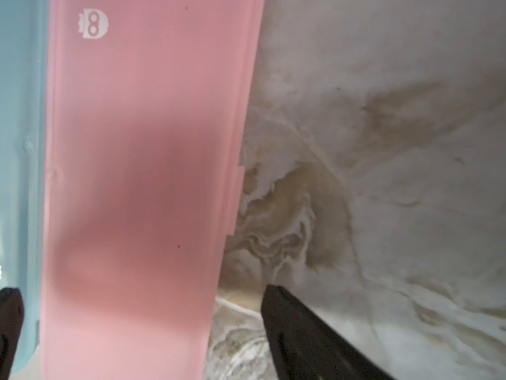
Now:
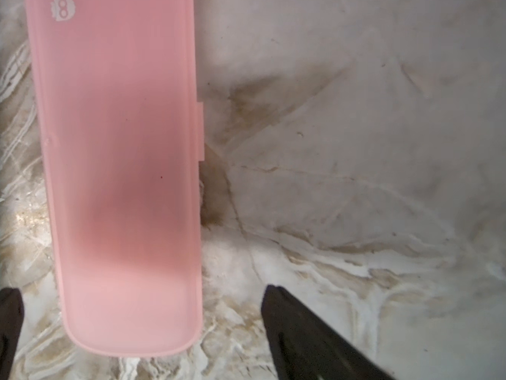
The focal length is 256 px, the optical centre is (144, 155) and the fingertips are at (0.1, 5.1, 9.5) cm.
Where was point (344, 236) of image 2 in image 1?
[503, 296]
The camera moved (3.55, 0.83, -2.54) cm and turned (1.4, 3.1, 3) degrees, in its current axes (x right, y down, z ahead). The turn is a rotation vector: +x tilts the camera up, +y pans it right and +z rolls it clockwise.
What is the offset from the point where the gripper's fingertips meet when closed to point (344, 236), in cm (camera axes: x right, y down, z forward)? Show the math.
Same point in image 1: (503, 296)
Lens distortion: small
Corrected for the turn = (503, 296) rotated by (-1.4, -3.1, -3) degrees = (475, 276)
Parallax in x = 475 - 344 = 131 px
Pixels from centre = 475 - 144 = 331 px
Depth = (focal length · move right - pixels from centre · move ahead) / parallax = (256 · 3.55 - 331 · (-2.54)) / 131 = (908.8 - (-840.74)) / 131 = 1749.54 / 131 = 13.4 cm
Right of the camera ≈ 10.5 cm
Down from the camera ≈ 4.0 cm
Offset = (right, down, depth) - fingertips = (10.5, 4.0, 13.4) - (0.1, 5.1, 9.5) = (10.4, -1.1, 3.9) cm
Between the fingers? no
